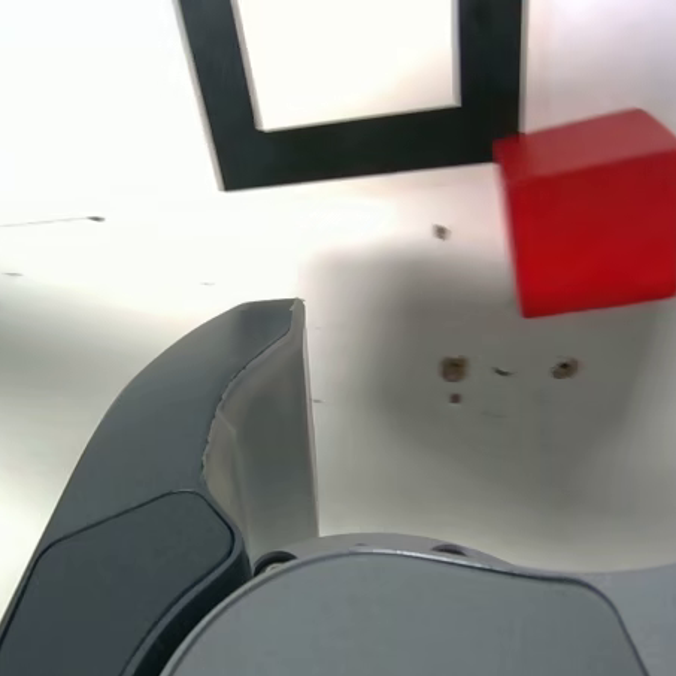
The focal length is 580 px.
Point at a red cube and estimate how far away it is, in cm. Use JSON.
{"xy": [591, 209], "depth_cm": 14.5}
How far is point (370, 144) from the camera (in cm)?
18.3
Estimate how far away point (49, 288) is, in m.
0.243
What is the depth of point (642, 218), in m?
0.144
